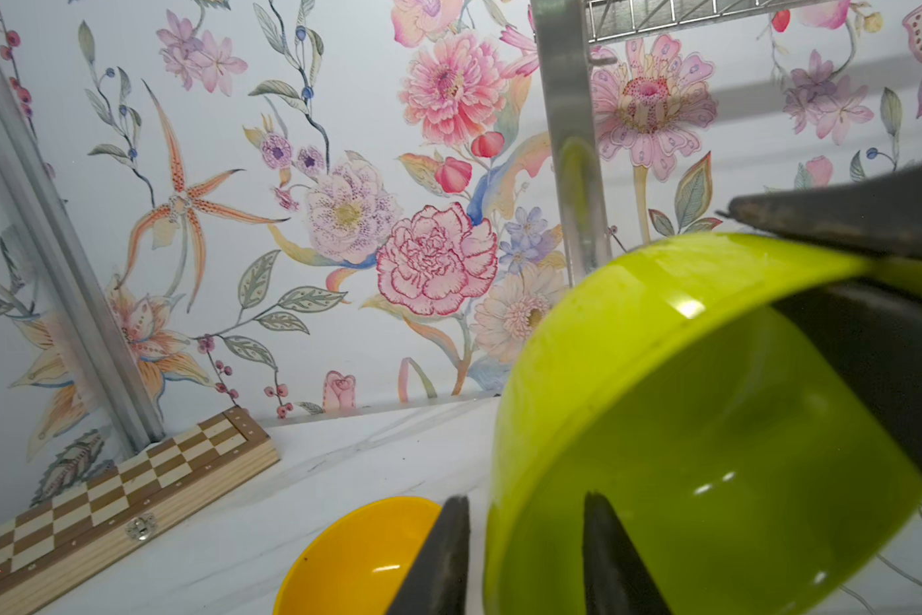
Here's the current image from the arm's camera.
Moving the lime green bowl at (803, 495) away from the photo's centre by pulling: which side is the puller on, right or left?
Right
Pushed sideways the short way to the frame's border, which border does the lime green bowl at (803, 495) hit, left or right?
Right
